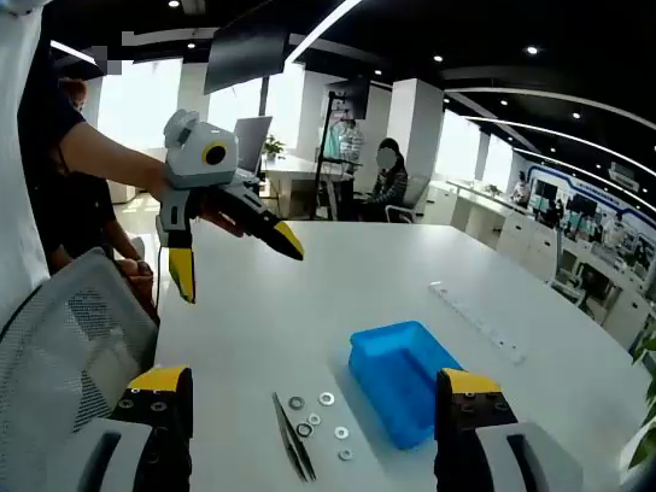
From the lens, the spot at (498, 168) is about 5.07m away.
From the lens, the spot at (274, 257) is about 0.60m away.
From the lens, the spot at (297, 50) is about 2.98m away.
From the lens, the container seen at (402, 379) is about 0.31m away.
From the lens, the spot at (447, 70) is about 3.04m away.
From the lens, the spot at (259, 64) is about 0.69m away.
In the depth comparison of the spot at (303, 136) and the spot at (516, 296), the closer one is the spot at (516, 296).
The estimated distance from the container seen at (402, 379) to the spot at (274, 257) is 0.41m.
